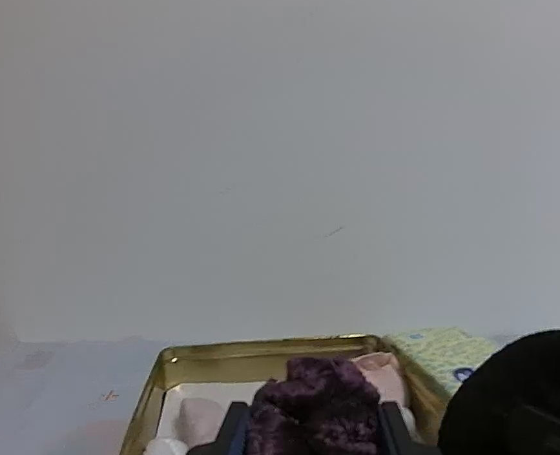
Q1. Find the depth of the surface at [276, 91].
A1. 407 millimeters.

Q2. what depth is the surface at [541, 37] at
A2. 384 millimeters.

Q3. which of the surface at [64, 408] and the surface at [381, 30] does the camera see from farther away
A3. The surface at [381, 30].

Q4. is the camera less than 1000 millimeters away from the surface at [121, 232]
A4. Yes.

